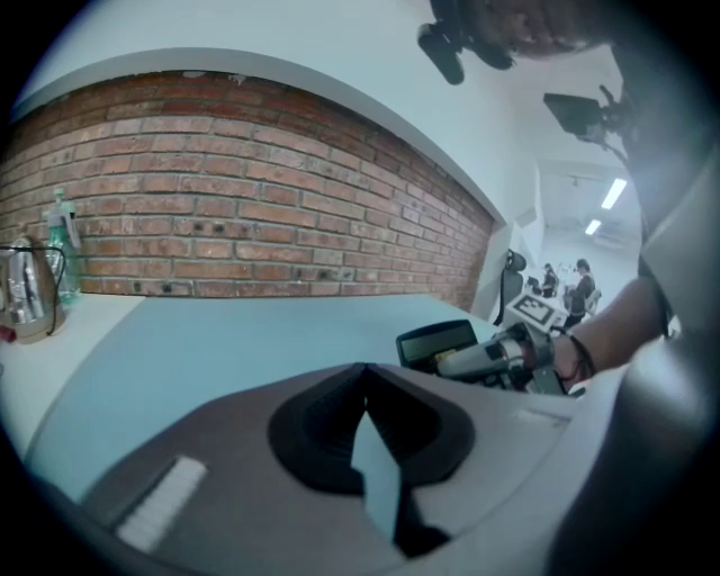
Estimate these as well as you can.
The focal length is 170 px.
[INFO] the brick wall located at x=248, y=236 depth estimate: 42.6 centimetres.
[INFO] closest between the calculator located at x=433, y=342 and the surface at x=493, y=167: The calculator located at x=433, y=342.
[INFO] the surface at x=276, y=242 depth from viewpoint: 47.5 centimetres.
